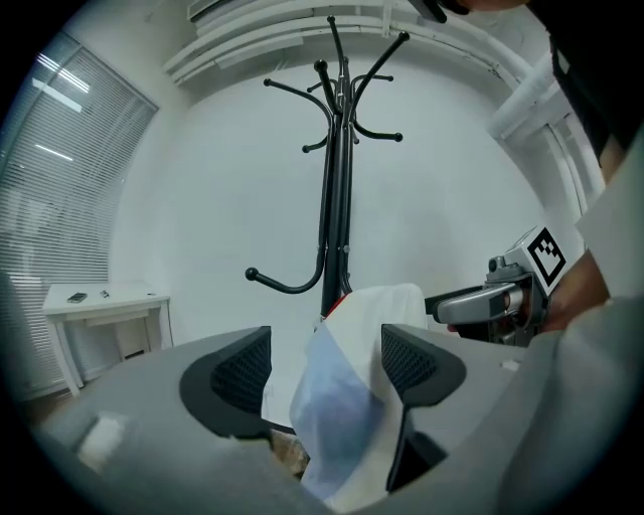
Q: distance from camera to the coat rack at x=337, y=200? No need to be exact.
A: Somewhere near 10 in.
Q: What distance is point x=432, y=195 from the camera at? No need to be exact.
A: 23 in.
Q: What's the range from the camera to point x=445, y=138? No need to be exact.
A: Estimated at 23 in.
Q: How far apart are point x=445, y=138 and the coat rack at x=337, y=200 in real space, point to point? No need to be exact.
A: Just about 37 in.
Q: Roughly how far is point x=412, y=237 from point x=432, y=195 in the actual scene? No need to be exact.
A: 9 in
Q: Give me the depth of point x=208, y=298. No need to be exact.
A: Its depth is about 27 in.
Q: What distance separates point x=201, y=163 from the camera? No need to be exact.
A: Roughly 30 in.
Q: Find the real distance, not the image one, between point x=201, y=163 and point x=297, y=241. No need to be exact.
A: Just about 36 in.
